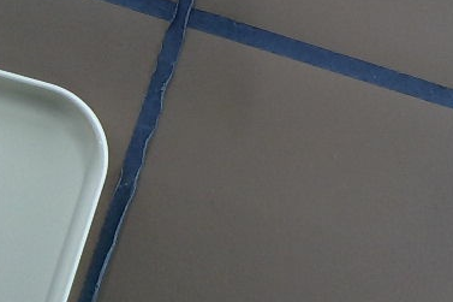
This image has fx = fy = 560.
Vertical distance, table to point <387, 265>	0.00 m
